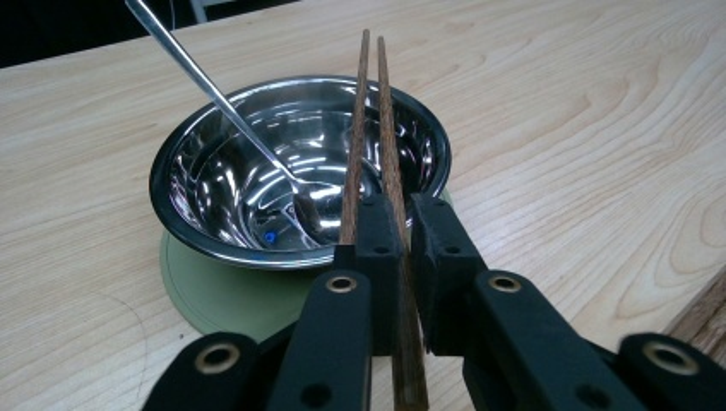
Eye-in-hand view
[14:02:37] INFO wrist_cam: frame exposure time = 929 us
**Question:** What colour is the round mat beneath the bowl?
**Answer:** The round mat is a muted green.

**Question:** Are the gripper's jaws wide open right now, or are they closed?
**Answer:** The jaws are nearly closed, with only a narrow gap between them.

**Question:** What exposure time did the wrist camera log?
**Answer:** The wrist camera logged an exposure time of 929 us.

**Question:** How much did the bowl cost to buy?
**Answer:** Can't tell from a photo.

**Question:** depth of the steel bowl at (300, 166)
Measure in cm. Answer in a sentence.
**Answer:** The steel bowl at (300, 166) sits about 21.4 cm away.

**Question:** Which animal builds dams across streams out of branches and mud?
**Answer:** Beavers build dams across streams out of branches and mud.

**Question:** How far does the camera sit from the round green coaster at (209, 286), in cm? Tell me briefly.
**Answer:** Roughly 17.9 cm from the viewpoint.

